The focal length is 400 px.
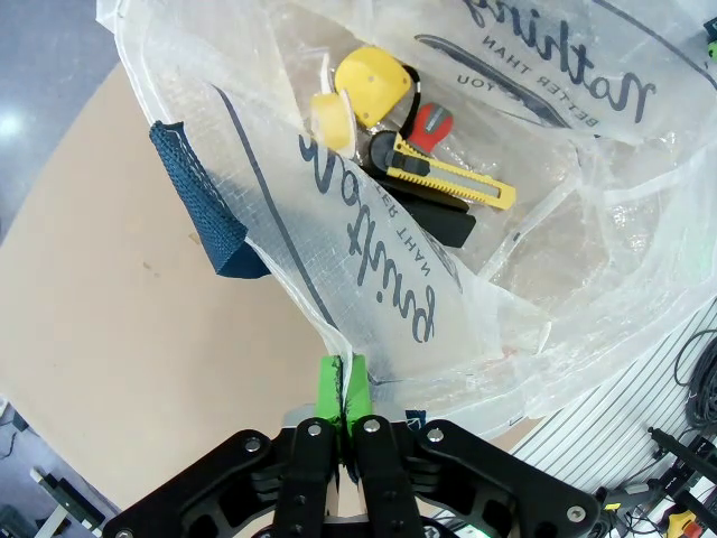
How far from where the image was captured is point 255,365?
390 millimetres

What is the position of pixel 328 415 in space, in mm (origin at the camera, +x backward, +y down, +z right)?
(-116, 38, -11)

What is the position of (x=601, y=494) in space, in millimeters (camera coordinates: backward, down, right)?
(-324, 208, 237)

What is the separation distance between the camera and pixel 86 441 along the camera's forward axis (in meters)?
0.396

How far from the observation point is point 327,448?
0.320 ft

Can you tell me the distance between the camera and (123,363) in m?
0.380

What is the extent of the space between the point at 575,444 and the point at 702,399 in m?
0.161

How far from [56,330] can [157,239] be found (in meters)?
0.179

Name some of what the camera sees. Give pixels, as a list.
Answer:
- yellow-and-black utility knife (448,177)
- navy strap handle (202,207)
- yellow roll (334,118)
- yellow tape measure (376,82)

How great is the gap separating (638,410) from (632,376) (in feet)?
0.137

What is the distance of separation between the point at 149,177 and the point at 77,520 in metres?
1.947

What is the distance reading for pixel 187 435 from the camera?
401 mm

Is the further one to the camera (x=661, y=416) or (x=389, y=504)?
(x=661, y=416)

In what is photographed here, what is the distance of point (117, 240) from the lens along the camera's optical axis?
353mm

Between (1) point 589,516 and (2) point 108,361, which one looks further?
(2) point 108,361

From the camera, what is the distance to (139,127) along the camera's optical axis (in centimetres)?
33.1

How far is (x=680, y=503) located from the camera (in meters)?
0.304

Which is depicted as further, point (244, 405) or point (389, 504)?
point (244, 405)
